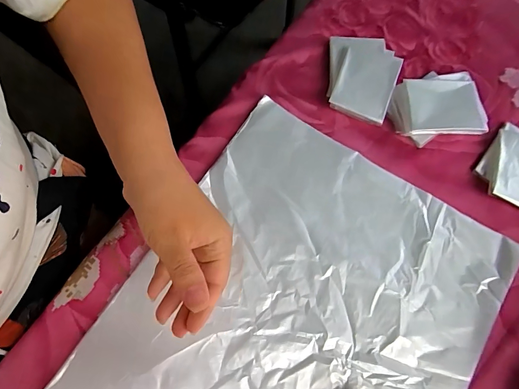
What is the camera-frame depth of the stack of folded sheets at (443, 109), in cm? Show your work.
Opposite edges: (388, 112), (485, 112)
Actual size parallel to the image plane ~ 10.8 cm
Size in the image = 485 - 388 = 97 px
Focal length ~ 340 px
Depth = focal length * actual size / size in the image = 340 * 10.8 / 97 = 37.9 cm
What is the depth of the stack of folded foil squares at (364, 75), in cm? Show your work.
Opposite edges: (369, 38), (369, 122)
Actual size parallel to the image plane ~ 9.7 cm
Size in the image = 122 - 38 = 84 px
Depth = focal length * actual size / size in the image = 340 * 9.7 / 84 = 39.3 cm
